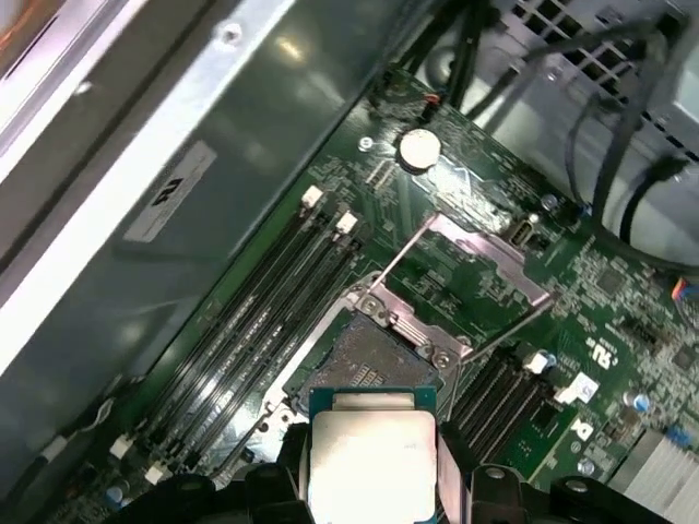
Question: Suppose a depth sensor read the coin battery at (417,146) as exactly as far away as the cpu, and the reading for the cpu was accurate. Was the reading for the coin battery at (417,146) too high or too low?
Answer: Too low

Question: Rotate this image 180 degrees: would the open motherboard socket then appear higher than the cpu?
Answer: No

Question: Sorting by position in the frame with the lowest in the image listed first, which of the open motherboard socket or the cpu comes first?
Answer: The cpu

